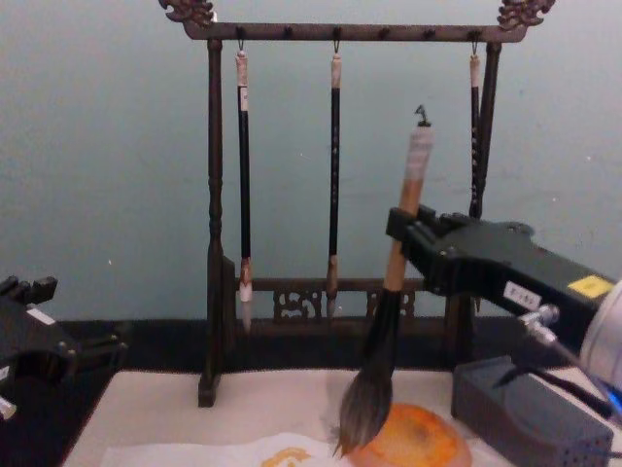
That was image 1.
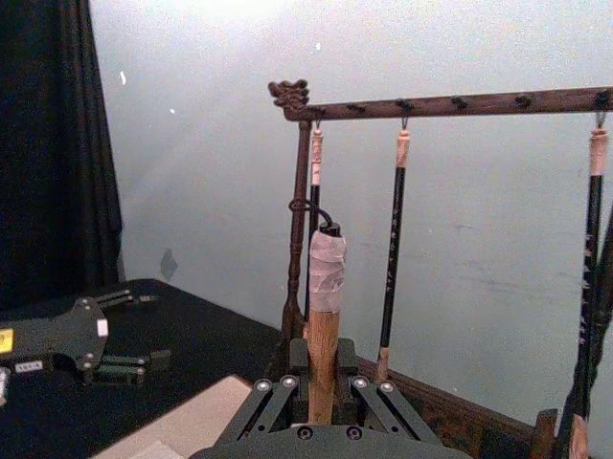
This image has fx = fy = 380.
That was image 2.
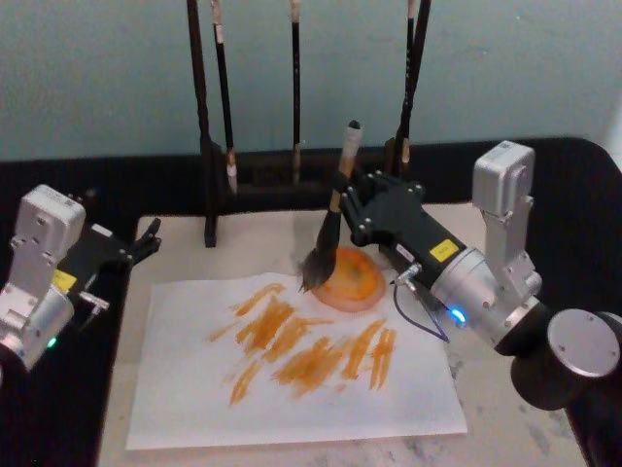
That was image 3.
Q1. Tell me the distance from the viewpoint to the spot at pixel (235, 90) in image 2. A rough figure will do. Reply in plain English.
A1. It's about 62 cm away.

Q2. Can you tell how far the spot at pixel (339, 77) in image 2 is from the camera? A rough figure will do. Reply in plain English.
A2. It's 50 cm away.

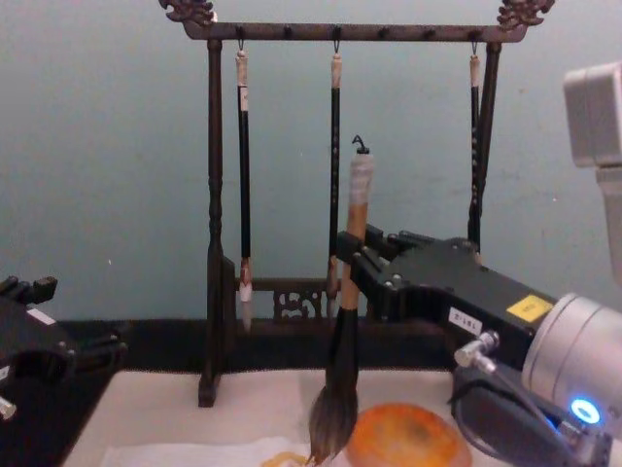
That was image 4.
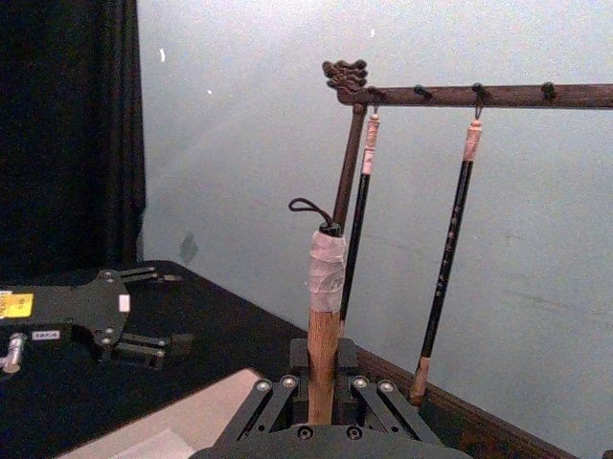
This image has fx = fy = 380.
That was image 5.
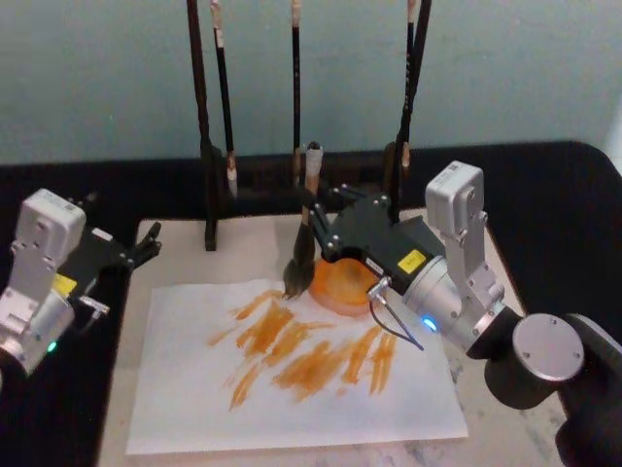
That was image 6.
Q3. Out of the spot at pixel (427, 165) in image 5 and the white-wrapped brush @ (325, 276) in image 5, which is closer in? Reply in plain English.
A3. Pretty sure it's the white-wrapped brush @ (325, 276) in image 5.

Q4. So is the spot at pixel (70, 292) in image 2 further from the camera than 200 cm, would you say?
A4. nope

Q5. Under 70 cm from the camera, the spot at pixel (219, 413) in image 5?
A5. yep

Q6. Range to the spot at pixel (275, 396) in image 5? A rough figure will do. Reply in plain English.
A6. About 12 cm from the camera.

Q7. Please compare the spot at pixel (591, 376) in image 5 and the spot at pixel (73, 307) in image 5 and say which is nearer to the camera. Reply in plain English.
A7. The spot at pixel (73, 307) in image 5, it seems.

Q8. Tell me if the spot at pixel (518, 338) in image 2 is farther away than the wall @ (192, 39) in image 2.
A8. nope

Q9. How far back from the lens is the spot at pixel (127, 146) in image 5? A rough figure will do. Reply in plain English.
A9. It's roughly 88 cm from the lens.

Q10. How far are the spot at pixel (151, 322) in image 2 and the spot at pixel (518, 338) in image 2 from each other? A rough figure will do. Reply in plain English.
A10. Roughly 56 cm in a straight line.

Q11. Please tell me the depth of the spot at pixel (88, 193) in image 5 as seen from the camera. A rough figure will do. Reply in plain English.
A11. The camera is 87 cm from the spot at pixel (88, 193) in image 5.

